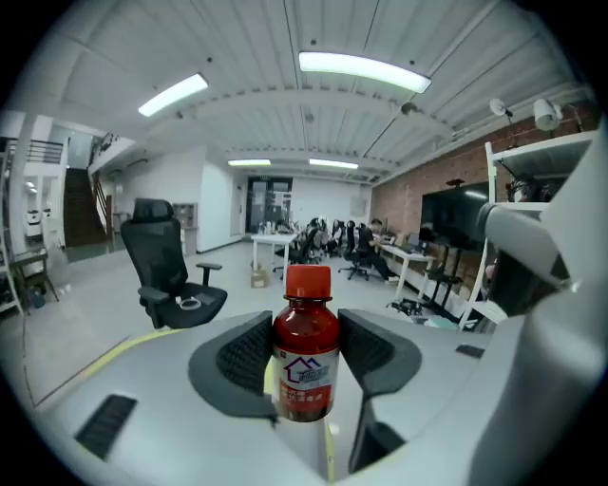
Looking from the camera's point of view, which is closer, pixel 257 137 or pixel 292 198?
pixel 257 137

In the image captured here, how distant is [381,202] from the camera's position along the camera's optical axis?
4.126 meters

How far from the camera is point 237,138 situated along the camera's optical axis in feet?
8.674

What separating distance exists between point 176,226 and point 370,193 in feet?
18.427

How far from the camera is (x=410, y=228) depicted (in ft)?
8.709

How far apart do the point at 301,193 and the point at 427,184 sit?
3869 millimetres

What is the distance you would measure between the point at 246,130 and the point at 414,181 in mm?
3696

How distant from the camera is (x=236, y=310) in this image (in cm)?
151.0

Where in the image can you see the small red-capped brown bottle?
(307,327)

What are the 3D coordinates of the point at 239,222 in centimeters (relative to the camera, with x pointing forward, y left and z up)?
(488.1, 236.4, 70.1)

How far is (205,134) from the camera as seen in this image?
2223 mm

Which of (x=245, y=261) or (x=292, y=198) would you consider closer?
(x=245, y=261)

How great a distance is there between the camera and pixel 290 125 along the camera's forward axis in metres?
2.265

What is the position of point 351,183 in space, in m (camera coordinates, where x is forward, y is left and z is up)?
(4.936, -1.677, 2.154)

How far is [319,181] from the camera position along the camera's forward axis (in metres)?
4.943

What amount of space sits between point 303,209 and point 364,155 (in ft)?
9.017

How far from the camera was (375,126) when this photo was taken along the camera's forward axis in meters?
1.965
